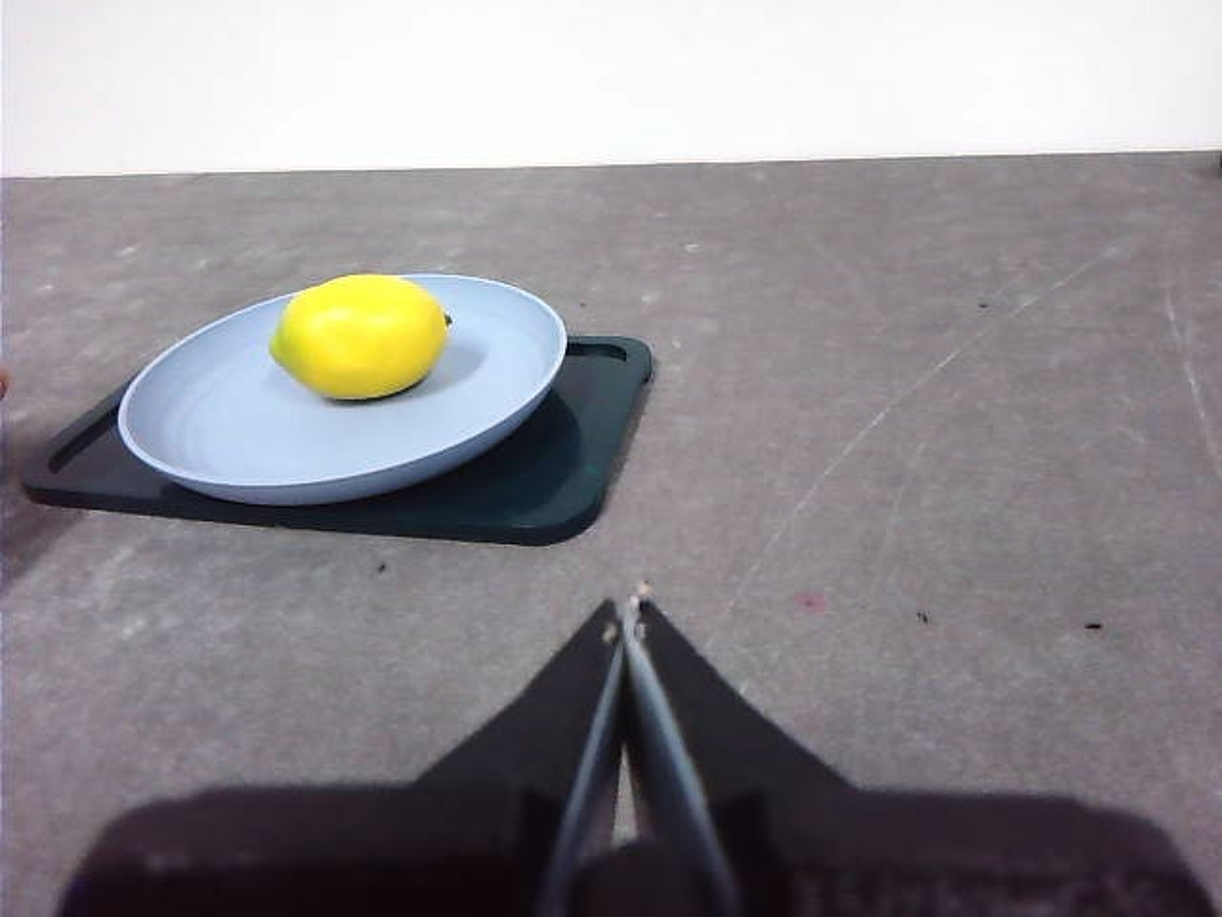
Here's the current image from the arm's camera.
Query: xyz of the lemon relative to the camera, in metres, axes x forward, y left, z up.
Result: 0.381, 0.116, 0.053
